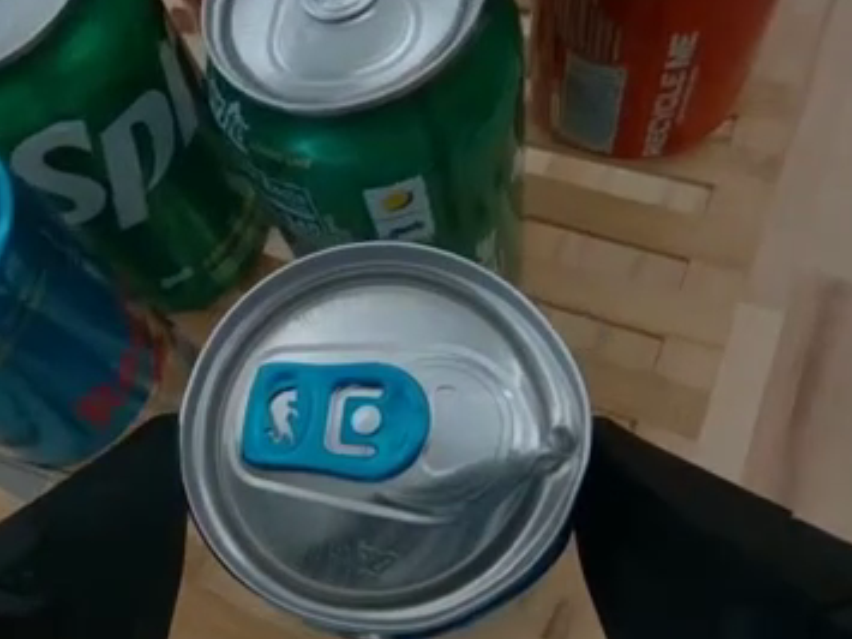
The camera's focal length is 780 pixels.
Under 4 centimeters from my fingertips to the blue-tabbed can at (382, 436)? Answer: Yes
